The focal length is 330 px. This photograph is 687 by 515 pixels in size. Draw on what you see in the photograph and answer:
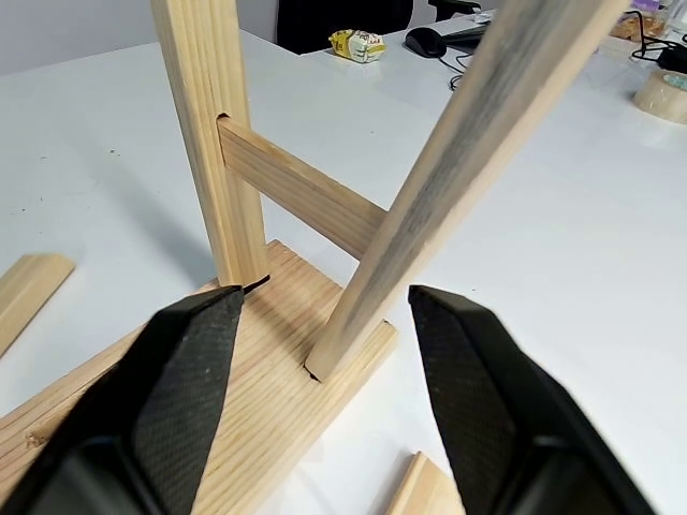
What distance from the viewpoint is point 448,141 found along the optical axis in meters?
0.089

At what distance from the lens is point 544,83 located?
0.239 feet

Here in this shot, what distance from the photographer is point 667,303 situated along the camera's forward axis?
0.280 meters

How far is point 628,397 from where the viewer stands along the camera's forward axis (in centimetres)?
22.6

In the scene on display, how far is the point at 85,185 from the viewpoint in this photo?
0.359 metres

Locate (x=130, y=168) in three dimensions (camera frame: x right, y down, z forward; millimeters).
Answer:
(-237, -125, 381)

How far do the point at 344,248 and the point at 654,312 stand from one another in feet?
0.964

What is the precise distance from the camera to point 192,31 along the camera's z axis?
0.149 m

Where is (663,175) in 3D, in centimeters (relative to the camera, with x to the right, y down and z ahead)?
(41.8, -12.8, 40.8)

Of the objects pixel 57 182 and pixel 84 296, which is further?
pixel 57 182

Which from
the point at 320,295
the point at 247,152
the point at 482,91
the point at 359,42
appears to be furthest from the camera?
the point at 359,42

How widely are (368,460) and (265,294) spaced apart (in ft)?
0.432

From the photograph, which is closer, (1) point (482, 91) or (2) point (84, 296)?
(1) point (482, 91)

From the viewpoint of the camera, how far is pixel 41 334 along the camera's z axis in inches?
9.62

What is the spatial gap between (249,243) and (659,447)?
0.301 m

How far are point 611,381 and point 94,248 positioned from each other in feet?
1.430

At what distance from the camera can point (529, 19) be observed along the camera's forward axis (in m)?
0.068

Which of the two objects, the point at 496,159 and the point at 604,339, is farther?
the point at 604,339

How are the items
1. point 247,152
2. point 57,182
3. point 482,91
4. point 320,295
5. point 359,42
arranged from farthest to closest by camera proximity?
point 359,42
point 57,182
point 320,295
point 247,152
point 482,91

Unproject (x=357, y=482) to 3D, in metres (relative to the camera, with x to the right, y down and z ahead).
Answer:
(0.014, 0.120, 0.190)

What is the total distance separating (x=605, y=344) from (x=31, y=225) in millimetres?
519

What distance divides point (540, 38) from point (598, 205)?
1.274ft

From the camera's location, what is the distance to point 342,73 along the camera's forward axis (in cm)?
59.2
